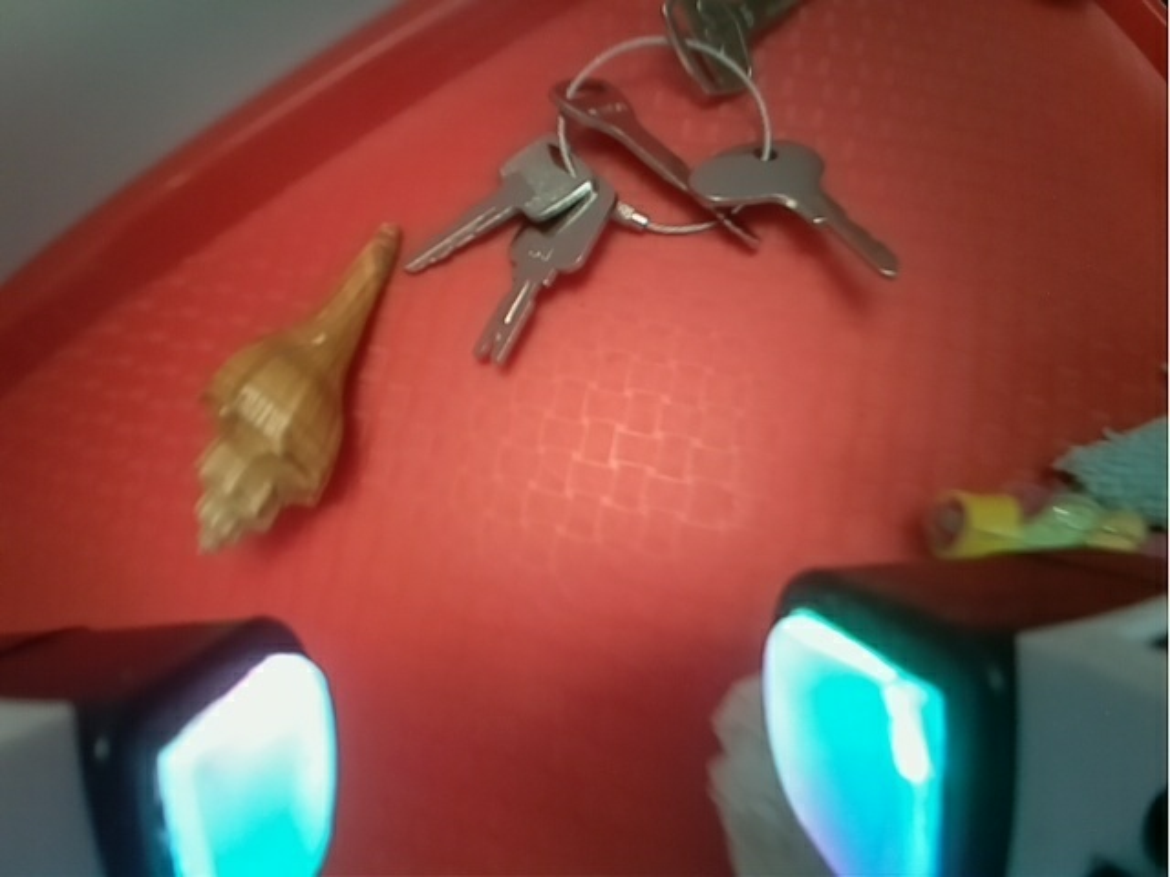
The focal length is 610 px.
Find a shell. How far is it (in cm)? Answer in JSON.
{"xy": [284, 412], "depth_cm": 11.9}
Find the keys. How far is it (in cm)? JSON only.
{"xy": [629, 128], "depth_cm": 14.2}
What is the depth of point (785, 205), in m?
0.133
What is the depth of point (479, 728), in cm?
12.6
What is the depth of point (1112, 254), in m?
0.129
